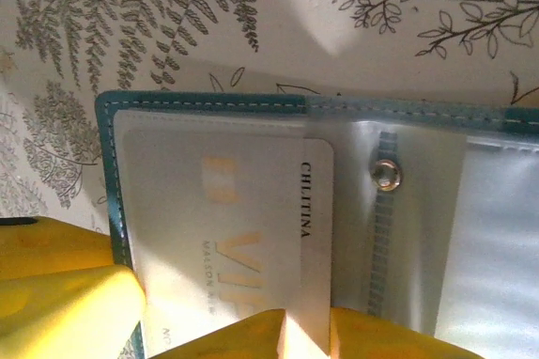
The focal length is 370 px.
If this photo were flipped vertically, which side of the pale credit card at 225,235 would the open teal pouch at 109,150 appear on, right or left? left
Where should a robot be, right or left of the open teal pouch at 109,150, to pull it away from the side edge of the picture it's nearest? right
